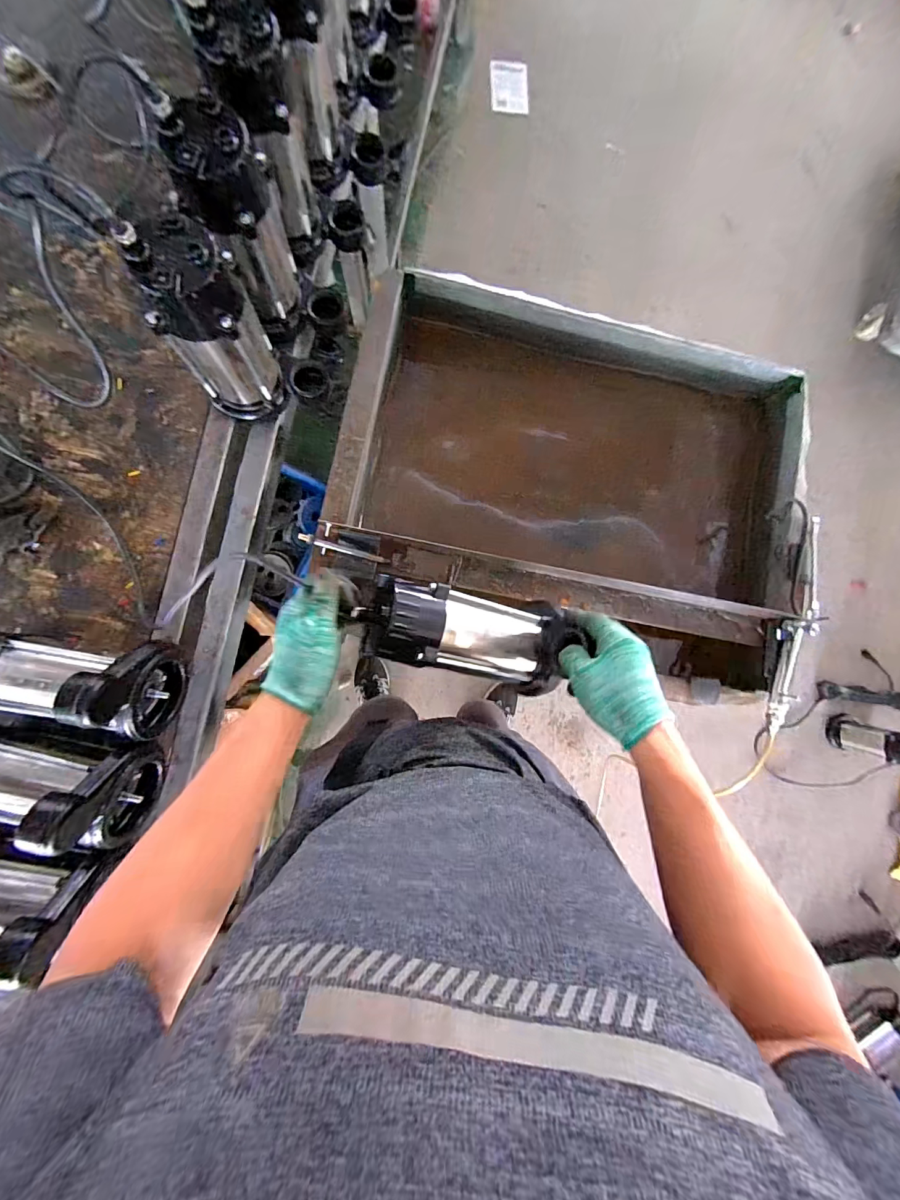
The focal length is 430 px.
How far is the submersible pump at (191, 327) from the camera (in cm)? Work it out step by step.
Endpoints: (146, 220), (260, 419)
True size ≈ 28.0 cm
Size in the image = √((260 − 146)² + (419 − 220)²) = 229 px
Depth = focal length × true size ÷ size in the image = 430 × 28.0 ÷ 229 = 52.6 cm
